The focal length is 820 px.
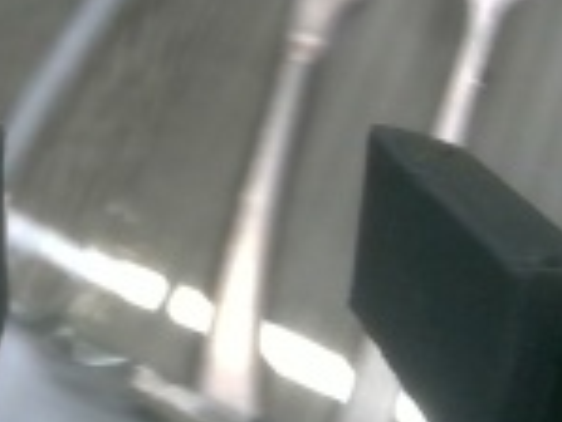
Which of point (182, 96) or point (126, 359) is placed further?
point (182, 96)

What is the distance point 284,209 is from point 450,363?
0.145m

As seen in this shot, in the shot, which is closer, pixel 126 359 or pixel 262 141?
pixel 126 359

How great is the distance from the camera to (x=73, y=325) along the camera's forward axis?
8.33 inches

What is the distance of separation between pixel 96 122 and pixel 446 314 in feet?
0.539

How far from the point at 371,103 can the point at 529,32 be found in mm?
54

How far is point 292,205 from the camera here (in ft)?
0.756

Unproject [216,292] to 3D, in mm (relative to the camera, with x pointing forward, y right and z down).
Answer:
(220, -18, 21)

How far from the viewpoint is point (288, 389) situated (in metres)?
0.214

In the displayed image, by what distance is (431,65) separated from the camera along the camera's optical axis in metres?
0.251

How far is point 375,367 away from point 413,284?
0.426ft

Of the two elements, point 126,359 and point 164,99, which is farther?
point 164,99

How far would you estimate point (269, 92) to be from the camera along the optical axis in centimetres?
24.1

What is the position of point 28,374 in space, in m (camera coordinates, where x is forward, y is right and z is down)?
(0.206, -0.064, 0.042)

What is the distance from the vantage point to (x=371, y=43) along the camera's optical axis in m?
0.251

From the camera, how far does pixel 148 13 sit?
24.6cm

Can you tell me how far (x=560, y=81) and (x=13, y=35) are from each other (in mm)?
160

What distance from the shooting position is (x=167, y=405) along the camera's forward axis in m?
0.208

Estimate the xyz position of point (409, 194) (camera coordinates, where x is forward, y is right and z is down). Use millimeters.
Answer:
(93, 13, -2)

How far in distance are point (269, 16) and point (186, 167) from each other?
0.056 meters

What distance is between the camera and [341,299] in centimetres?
22.3
